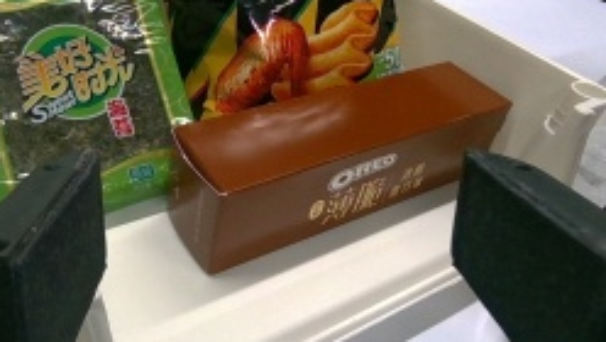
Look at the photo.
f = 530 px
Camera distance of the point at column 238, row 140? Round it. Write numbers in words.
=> twenty-four centimetres
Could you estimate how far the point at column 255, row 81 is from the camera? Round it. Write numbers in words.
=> twenty-six centimetres
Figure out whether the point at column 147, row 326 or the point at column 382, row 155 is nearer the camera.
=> the point at column 147, row 326
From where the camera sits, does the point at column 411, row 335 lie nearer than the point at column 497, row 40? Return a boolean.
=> true
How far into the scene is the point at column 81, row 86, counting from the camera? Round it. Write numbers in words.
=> twenty-five centimetres
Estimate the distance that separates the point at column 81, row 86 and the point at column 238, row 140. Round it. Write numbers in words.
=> nine centimetres
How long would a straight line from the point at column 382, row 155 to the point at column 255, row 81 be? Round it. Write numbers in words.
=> seven centimetres
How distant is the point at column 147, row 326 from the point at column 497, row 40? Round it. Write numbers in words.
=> twenty-four centimetres
